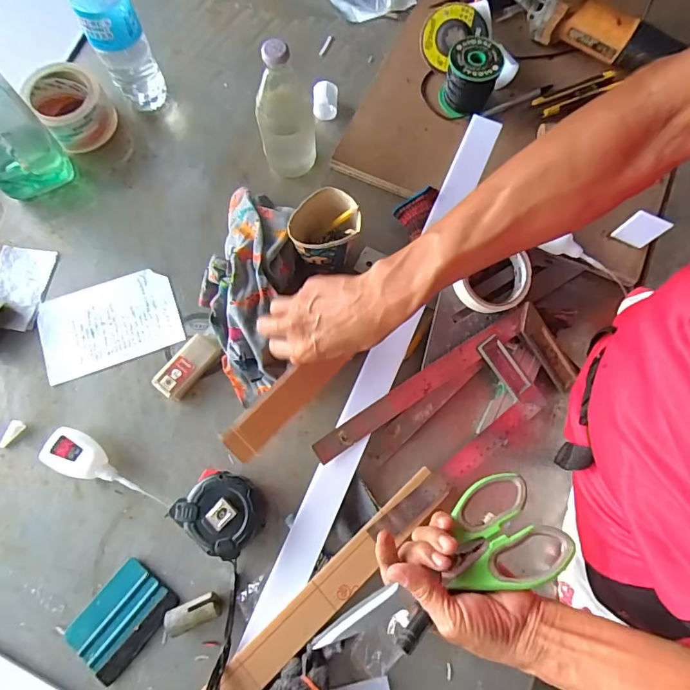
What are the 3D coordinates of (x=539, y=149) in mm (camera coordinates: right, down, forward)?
(143, -144, 340)

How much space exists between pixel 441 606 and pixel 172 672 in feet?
0.979

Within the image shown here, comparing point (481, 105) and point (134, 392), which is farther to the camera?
point (481, 105)

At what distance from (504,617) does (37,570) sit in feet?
1.549

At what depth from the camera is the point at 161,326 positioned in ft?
1.868

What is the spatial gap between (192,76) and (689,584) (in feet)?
2.618

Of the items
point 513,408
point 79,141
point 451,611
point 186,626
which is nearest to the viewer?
point 451,611

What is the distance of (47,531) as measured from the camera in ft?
1.657

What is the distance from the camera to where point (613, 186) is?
0.338 metres

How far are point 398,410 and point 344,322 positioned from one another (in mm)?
169

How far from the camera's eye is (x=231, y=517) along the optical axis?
47.1 cm

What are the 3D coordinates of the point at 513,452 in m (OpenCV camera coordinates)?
(0.195, 0.124, 0.533)

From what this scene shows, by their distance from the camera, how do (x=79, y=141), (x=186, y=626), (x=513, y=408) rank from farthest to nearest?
(x=79, y=141), (x=513, y=408), (x=186, y=626)

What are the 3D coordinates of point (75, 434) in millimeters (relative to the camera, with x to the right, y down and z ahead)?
(-299, 99, 513)

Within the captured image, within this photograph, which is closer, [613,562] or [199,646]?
[613,562]

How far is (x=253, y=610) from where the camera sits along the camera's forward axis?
475 mm

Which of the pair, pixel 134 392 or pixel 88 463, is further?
pixel 134 392

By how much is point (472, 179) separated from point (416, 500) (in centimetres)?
39.7

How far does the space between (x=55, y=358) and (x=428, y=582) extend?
1.590ft

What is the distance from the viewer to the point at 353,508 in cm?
50.5

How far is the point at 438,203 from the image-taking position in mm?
569

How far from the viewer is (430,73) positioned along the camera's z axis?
0.653 metres

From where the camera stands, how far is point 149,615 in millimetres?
476
